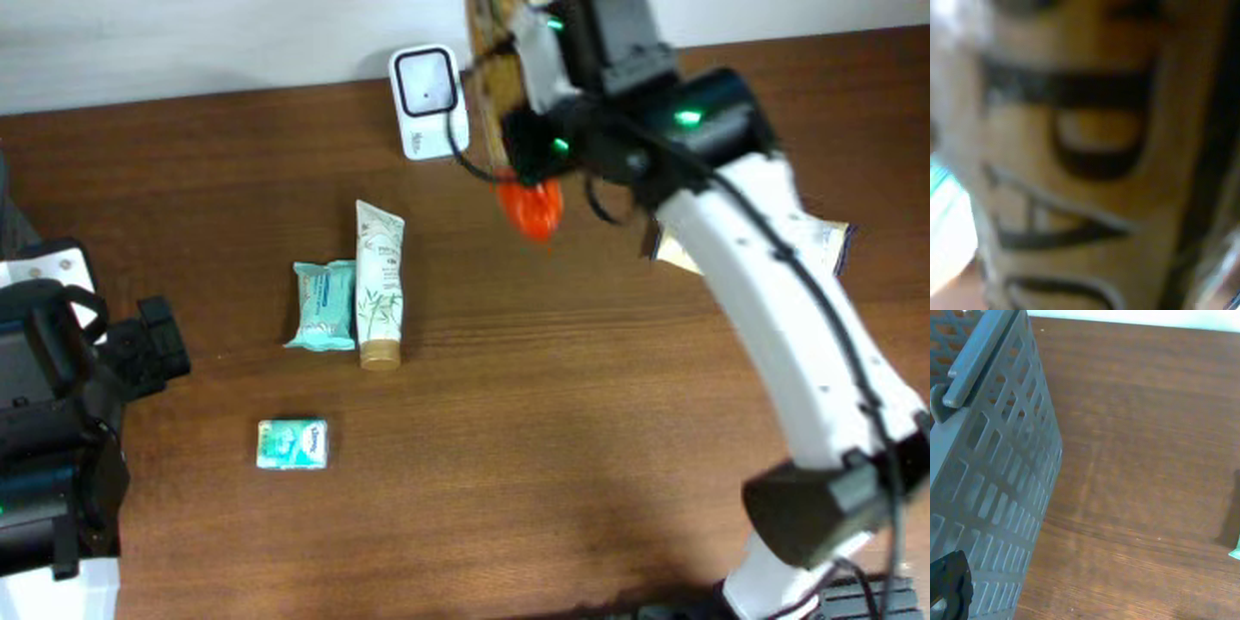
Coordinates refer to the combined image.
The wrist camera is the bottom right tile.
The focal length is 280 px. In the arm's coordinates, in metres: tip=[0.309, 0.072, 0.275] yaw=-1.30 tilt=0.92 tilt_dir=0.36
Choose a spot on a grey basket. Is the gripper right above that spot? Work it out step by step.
Grey basket: at (996, 482)
Spot straight below the gripper: (1135, 592)
Error right in the picture ≈ -0.105 m
Error up in the picture ≈ 0.077 m
Picture right, in the arm's axes = (cos(yaw), sin(yaw)) = (cos(-1.30), sin(-1.30)) = (0.267, -0.964)
Picture up, in the arm's axes = (-sin(yaw), cos(yaw)) = (0.964, 0.267)
Move = error right · picture right + error up · picture up = -0.105 · (0.267, -0.964) + 0.077 · (0.964, 0.267) = (0.046, 0.122) m
Target = tip + move = (0.309, 0.072) + (0.046, 0.122) = (0.355, 0.194) m
Distance to move = √(0.046² + 0.122²) = 0.130 m
Lined up (within 0.02 m)? 0.130 ≥ 0.02, so no
